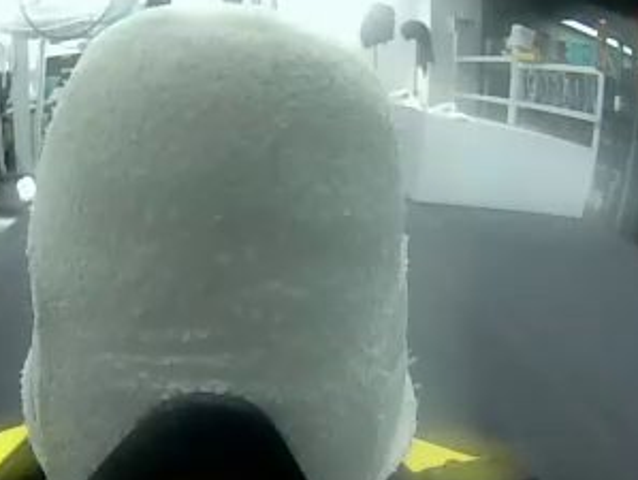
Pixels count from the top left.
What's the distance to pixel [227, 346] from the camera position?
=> 6.5 cm.
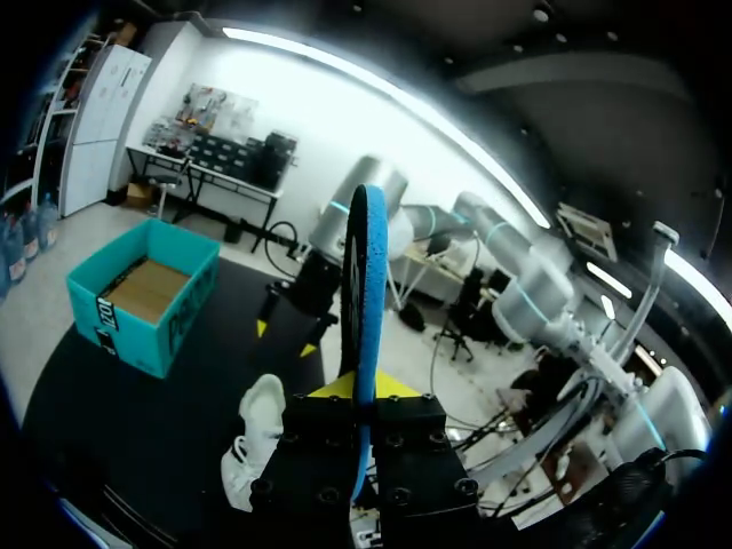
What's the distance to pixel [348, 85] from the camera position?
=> 234.0 cm.
